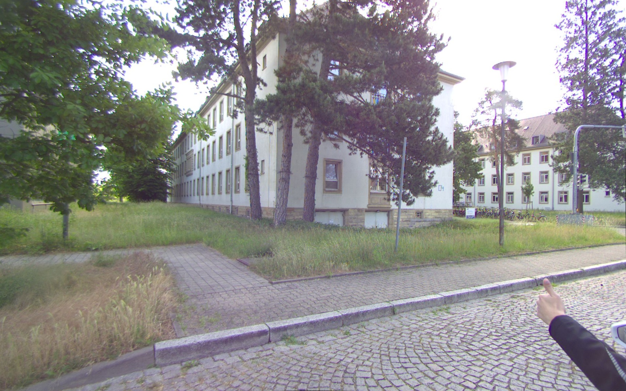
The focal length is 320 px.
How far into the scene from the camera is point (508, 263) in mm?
7609

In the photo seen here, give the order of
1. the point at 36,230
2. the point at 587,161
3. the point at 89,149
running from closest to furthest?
the point at 89,149 → the point at 36,230 → the point at 587,161

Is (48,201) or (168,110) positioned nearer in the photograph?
(168,110)

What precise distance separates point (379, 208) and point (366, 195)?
5.82 ft

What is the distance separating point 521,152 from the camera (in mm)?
61281

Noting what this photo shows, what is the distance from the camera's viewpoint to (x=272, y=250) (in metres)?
7.69

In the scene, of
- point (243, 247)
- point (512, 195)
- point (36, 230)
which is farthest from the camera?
point (512, 195)

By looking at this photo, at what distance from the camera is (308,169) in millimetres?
16542

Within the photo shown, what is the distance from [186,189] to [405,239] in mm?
47374

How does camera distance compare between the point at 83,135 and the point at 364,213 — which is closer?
the point at 83,135

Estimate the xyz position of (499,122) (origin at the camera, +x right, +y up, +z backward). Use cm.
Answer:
(555, 219, -966)

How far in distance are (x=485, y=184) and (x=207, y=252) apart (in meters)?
70.2

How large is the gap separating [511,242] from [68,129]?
442 inches

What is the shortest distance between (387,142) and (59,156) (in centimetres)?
1405

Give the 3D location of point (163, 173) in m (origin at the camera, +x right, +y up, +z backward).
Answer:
(-22.69, 3.43, -47.90)

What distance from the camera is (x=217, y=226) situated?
521 inches

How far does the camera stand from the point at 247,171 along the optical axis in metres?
15.9

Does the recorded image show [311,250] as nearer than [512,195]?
Yes

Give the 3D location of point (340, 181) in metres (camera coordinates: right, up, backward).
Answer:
(1.71, 1.07, -22.23)

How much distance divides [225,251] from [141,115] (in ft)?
14.3

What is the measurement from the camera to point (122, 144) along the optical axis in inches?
205

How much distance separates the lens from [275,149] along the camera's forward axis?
19.9 meters

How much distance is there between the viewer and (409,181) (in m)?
15.1
